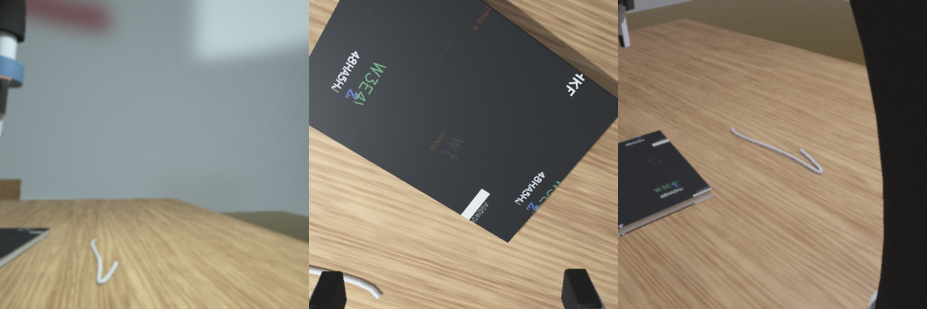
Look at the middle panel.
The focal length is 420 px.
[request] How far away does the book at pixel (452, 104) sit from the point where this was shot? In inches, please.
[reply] Around 13.5 inches.
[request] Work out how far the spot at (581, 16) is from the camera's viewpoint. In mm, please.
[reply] Depth: 338 millimetres.
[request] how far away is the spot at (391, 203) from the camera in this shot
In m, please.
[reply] About 0.395 metres.
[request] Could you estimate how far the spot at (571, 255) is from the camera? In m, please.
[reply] The spot at (571, 255) sits about 0.426 metres away.
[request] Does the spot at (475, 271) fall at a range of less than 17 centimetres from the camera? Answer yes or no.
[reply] no
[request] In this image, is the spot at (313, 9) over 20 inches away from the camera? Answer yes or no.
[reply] no
